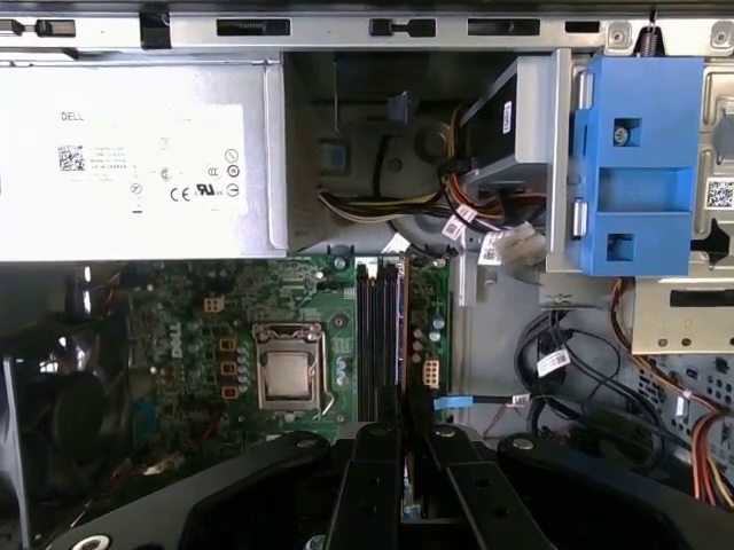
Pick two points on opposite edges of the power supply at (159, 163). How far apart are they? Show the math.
Real span ~ 7.7 cm
Endpoints: (159, 61), (160, 257)
Apparent span = sqrt((160 - 159)**2 + (257 - 61)**2) = 196 px
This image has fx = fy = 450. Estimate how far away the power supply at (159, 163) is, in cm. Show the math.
Depth = focal length * real span / apparent span = 450 * 7.7 / 196 = 17.7 cm
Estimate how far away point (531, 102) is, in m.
0.176
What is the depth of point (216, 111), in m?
0.178
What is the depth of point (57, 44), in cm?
16.5
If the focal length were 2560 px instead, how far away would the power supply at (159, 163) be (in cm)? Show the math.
Depth = focal length * real span / apparent span = 2560 * 7.7 / 196 = 100.6 cm
